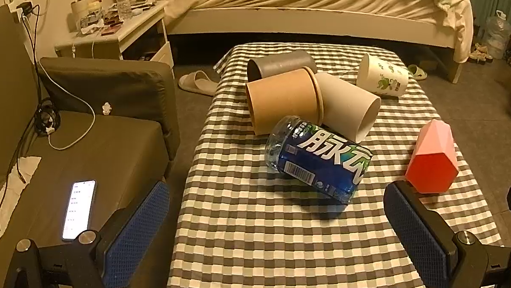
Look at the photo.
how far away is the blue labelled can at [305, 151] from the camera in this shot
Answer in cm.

26.0 cm

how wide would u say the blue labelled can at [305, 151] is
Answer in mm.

59 mm

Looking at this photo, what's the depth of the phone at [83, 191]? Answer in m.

0.461 m

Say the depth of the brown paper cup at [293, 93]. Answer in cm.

32.2 cm

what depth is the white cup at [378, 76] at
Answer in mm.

403 mm

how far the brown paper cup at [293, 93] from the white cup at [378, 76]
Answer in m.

0.171 m

